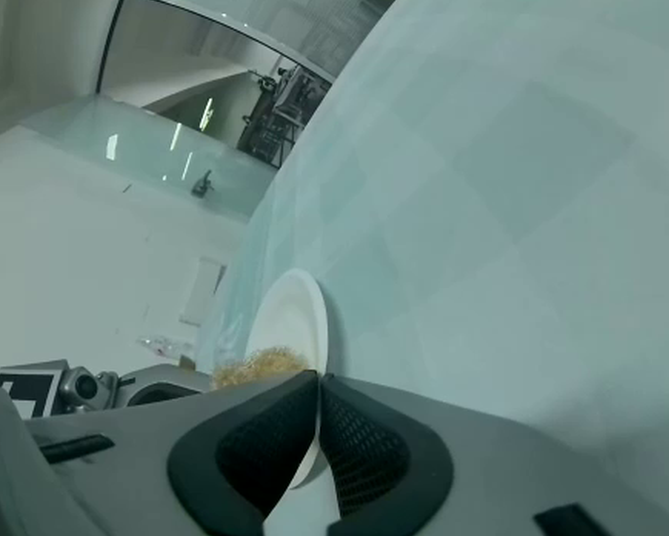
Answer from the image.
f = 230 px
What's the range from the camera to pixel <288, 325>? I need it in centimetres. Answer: Roughly 16.7 cm.
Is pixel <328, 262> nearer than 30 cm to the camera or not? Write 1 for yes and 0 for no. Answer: 1
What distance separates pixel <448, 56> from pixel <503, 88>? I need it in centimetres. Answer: It comes to 6.6 cm.
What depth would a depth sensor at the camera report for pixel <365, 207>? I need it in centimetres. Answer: Somewhere near 15.0 cm.
